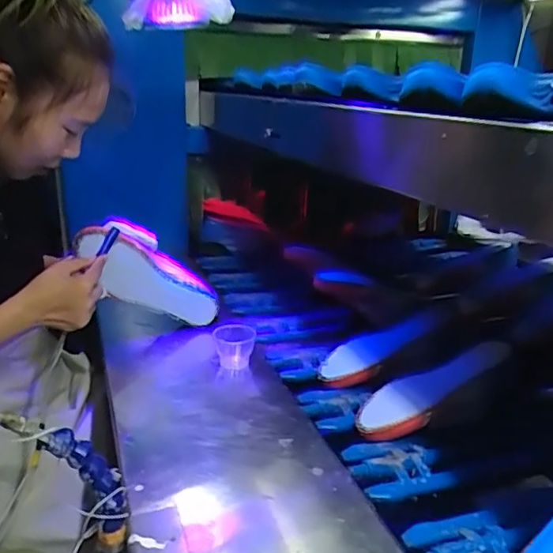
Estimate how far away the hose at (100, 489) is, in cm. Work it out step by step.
Edge pixels: (46, 432), (120, 549)
Actual size ≈ 12.4 cm
Size in the image = sqrt((120 - 46)^2 + (549 - 432)^2) = 138 px
Focal length ≈ 540 px
Distance from the camera = focal length * actual size / size in the image = 540 * 12.4 / 138 = 48.5 cm
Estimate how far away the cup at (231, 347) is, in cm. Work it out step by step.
Edge pixels: (234, 323), (234, 371)
Actual size ≈ 7.2 cm
Size in the image = 371 - 323 = 48 px
Distance from the camera = focal length * actual size / size in the image = 540 * 7.2 / 48 = 81.0 cm
